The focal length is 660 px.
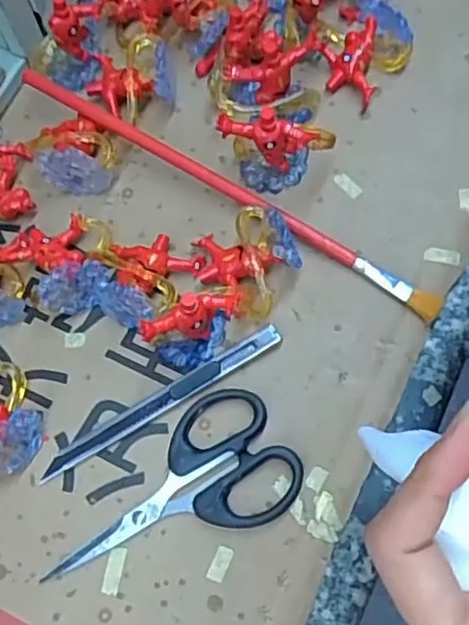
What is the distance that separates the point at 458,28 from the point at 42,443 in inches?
13.09

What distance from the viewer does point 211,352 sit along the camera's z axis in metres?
0.33

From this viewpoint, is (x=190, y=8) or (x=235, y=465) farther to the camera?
(x=190, y=8)

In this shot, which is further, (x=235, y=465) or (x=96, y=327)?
(x=96, y=327)

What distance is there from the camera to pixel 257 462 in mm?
305

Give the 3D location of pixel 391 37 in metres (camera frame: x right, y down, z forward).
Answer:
(0.090, -0.155, 0.391)

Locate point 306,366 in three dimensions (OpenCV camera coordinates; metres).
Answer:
(0.036, 0.028, 0.328)

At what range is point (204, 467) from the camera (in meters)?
0.31

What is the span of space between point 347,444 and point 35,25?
299 mm

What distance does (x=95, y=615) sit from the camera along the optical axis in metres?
0.29

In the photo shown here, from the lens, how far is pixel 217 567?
0.29 metres

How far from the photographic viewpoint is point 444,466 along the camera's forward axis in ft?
0.57

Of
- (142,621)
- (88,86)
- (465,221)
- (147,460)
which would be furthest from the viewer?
(88,86)

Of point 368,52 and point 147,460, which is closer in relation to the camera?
point 147,460

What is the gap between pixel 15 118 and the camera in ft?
1.34

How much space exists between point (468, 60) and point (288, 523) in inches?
11.17

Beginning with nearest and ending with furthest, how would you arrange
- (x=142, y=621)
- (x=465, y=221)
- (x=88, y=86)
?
(x=142, y=621), (x=465, y=221), (x=88, y=86)

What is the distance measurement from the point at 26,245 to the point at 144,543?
17.1cm

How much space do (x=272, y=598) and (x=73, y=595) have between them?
0.09m

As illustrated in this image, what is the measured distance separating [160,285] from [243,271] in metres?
0.04

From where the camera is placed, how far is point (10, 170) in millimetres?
378

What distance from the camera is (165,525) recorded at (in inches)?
11.93

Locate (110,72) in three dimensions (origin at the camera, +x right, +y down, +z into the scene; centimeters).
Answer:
(-7.0, -13.5, 38.9)
